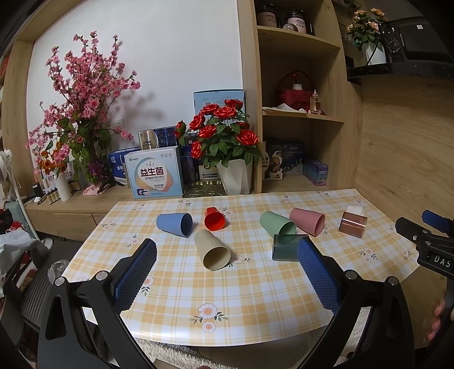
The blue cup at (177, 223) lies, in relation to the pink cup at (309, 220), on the left side of it in the image.
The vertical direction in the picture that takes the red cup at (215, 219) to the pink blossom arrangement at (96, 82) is up.
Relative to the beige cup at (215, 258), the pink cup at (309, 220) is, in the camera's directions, 10.8 inches right, 3.4 inches up and 1.5 inches forward.
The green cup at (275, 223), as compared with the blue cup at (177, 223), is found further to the right in the image.
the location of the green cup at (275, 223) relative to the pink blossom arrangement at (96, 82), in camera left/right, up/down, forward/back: 32.6 inches right, 26.2 inches down and 5.7 inches back
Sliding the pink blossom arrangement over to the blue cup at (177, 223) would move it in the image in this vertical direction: down.
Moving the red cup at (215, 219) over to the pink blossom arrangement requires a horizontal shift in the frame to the left.
